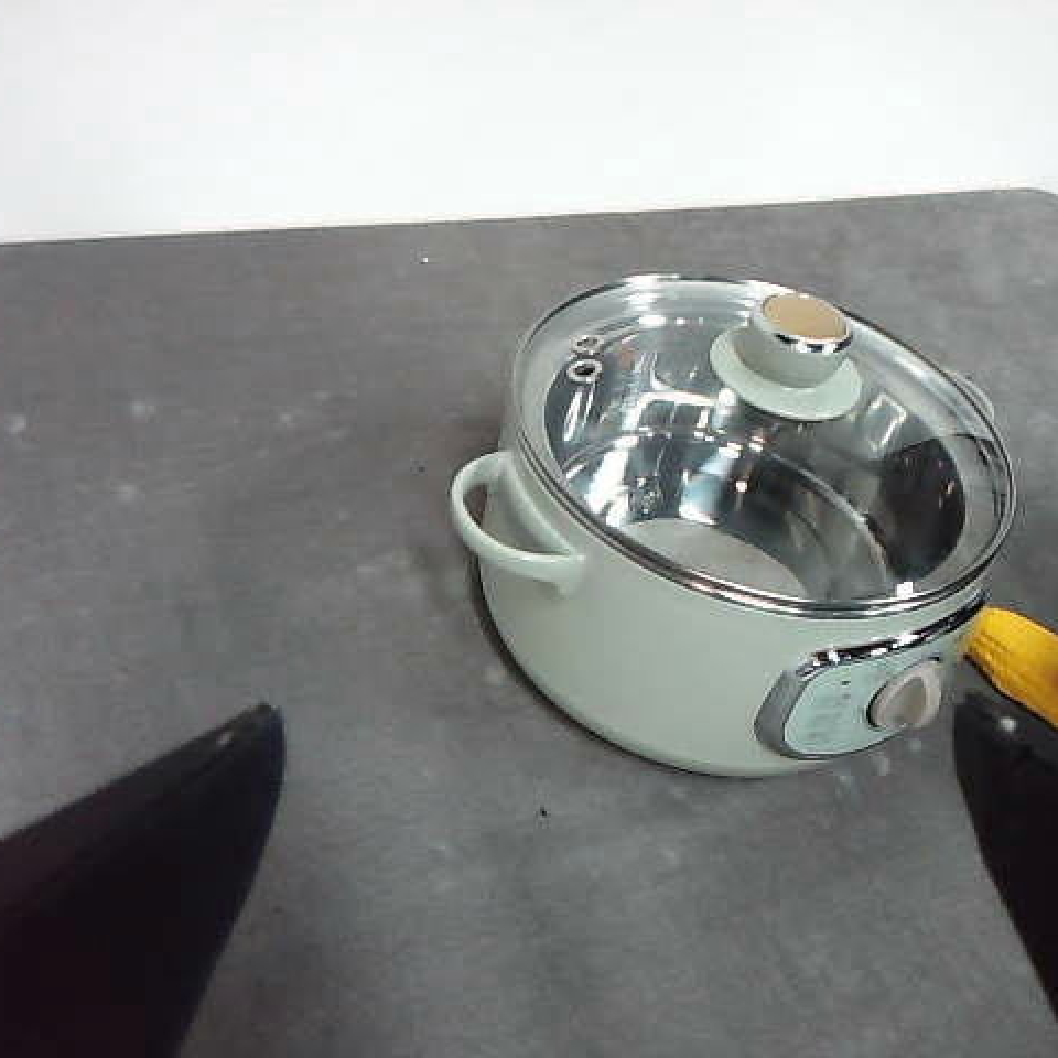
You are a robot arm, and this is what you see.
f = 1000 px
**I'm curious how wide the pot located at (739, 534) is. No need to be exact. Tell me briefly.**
217 millimetres wide.

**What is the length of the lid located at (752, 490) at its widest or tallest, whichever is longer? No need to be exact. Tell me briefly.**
Best guess, 235 millimetres.

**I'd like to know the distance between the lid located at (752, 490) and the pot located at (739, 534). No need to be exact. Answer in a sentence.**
My estimate is 31 millimetres.

